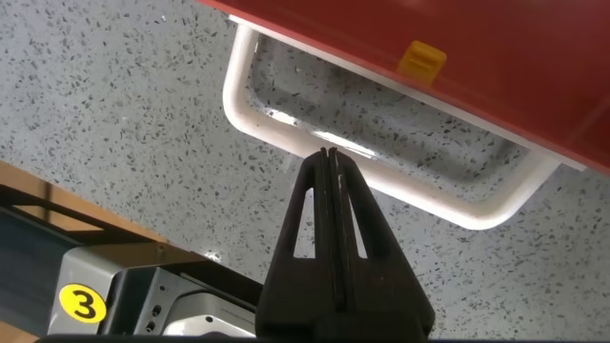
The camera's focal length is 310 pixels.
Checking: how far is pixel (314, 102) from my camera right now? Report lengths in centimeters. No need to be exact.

It's 17 cm away.

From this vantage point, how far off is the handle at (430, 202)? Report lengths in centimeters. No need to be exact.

Roughly 15 cm.

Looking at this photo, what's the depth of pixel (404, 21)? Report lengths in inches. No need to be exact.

Estimated at 6 in.

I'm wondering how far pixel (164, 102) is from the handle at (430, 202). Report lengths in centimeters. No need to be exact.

I get 16 cm.

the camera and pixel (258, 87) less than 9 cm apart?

No.

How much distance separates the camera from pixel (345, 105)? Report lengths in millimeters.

Around 171 mm.

